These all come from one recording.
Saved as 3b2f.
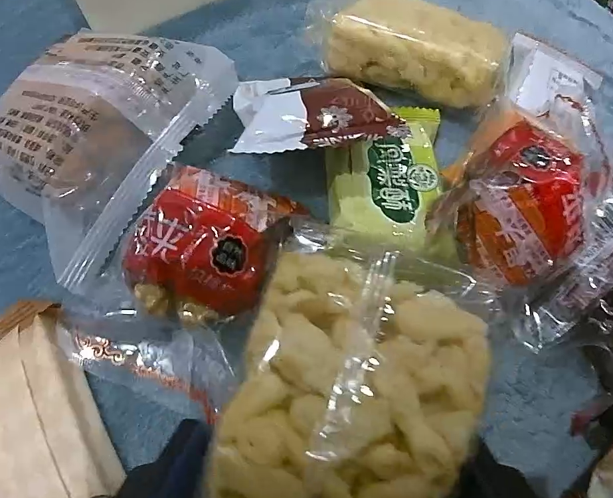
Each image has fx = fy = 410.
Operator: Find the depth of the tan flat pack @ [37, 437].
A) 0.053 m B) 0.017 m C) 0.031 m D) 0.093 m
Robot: D
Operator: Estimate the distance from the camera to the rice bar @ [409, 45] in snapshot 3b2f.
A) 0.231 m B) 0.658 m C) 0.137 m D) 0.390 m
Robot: C
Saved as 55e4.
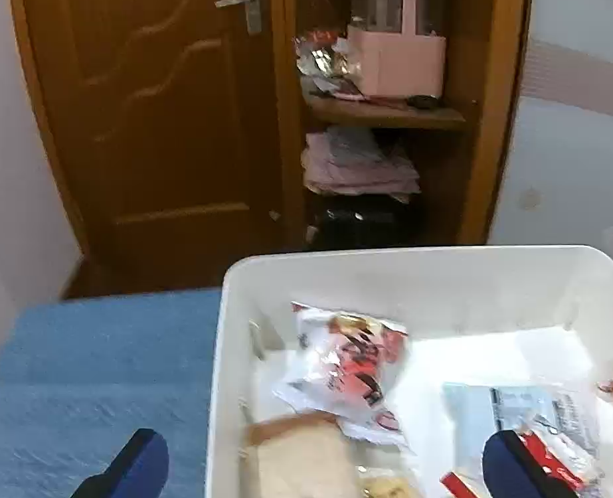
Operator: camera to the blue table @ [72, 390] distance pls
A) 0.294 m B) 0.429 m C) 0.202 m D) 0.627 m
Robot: A
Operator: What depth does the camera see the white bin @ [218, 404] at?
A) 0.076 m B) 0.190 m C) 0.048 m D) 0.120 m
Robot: B
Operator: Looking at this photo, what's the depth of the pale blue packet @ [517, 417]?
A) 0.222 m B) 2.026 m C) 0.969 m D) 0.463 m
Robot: A
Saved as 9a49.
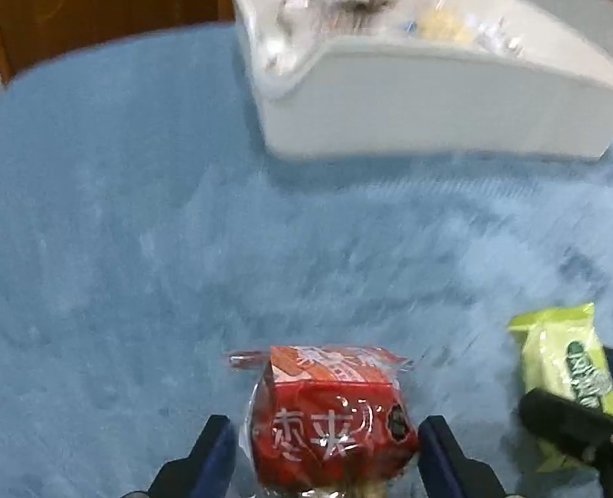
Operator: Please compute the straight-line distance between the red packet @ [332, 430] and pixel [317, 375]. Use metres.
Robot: 0.015 m
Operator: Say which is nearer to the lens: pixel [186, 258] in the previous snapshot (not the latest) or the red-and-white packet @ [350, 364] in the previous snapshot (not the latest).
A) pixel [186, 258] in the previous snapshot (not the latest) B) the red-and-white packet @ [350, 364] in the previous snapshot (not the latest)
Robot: B
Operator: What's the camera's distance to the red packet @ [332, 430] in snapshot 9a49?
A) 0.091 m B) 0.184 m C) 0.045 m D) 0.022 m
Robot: A
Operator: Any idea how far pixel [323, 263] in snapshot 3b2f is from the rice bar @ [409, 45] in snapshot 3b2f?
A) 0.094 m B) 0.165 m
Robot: A
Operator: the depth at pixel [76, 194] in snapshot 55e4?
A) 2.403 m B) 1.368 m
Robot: B
